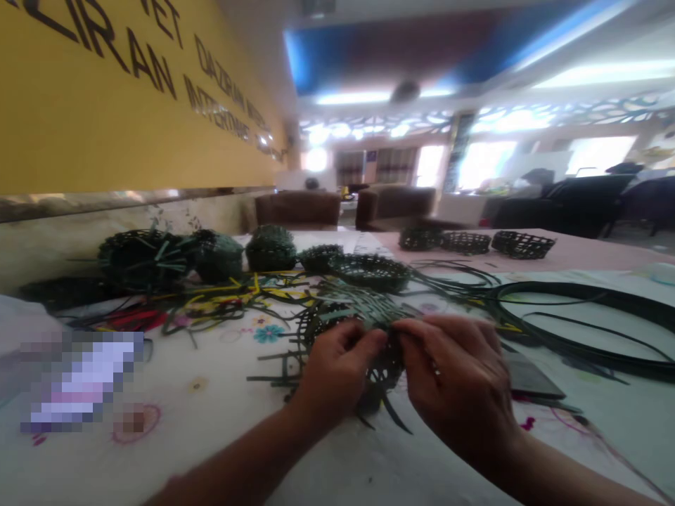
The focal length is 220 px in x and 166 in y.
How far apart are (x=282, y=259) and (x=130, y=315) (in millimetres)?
438

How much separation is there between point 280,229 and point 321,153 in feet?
16.463

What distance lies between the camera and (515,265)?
0.856m

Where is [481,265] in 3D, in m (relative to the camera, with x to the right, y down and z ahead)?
(0.471, 0.058, 0.833)

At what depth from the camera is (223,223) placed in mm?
1569

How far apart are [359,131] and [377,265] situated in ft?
16.635

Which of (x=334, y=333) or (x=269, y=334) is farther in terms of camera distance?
(x=269, y=334)

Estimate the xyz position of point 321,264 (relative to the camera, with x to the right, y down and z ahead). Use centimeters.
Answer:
(-5.4, 4.7, 68.1)

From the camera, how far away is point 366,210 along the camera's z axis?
6.056 ft

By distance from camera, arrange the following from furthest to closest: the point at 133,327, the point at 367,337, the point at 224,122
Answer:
1. the point at 224,122
2. the point at 133,327
3. the point at 367,337

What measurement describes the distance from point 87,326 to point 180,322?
205 millimetres

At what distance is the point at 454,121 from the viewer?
4.897 meters

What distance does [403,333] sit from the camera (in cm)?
21.8

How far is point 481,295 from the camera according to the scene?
60.5 centimetres

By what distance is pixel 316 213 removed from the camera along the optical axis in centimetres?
184.4

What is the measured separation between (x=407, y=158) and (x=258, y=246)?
6119mm

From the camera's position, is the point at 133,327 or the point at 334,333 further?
the point at 133,327

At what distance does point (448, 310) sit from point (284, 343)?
1.230 feet

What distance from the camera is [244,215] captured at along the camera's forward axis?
195.0 cm

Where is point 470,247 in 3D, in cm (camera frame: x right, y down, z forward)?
(50.9, -2.9, 96.5)

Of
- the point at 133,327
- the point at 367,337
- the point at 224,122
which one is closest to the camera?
the point at 367,337

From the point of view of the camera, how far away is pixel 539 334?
0.464m

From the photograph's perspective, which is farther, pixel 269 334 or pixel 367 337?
pixel 269 334
